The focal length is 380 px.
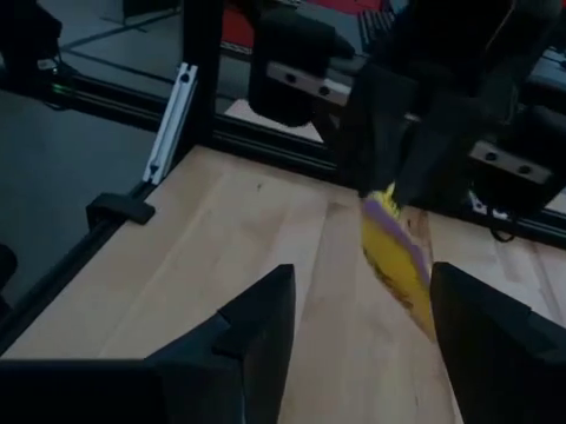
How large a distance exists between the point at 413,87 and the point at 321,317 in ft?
0.748

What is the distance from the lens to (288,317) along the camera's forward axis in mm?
93

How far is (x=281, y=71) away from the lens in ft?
0.726

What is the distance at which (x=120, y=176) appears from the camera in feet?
5.976

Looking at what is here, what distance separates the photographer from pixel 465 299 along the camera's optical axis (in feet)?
0.254

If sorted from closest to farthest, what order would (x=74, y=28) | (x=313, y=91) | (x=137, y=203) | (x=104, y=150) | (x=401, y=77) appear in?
(x=401, y=77), (x=313, y=91), (x=137, y=203), (x=104, y=150), (x=74, y=28)

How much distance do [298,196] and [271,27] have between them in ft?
0.981

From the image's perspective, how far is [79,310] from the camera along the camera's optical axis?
0.318 meters

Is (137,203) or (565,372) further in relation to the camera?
(137,203)

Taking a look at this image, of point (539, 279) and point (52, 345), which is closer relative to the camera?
point (52, 345)

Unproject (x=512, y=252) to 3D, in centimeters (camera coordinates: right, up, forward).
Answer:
(30.6, -5.4, 48.2)

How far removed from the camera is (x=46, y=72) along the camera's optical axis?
55.8cm

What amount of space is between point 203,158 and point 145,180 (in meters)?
0.088

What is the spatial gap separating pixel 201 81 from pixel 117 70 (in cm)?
249.0

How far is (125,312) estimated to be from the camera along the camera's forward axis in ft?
1.057

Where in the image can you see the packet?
[396,262]

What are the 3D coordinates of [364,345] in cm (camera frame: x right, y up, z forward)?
(7.3, -11.9, 33.3)

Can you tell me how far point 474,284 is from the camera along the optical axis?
0.085m
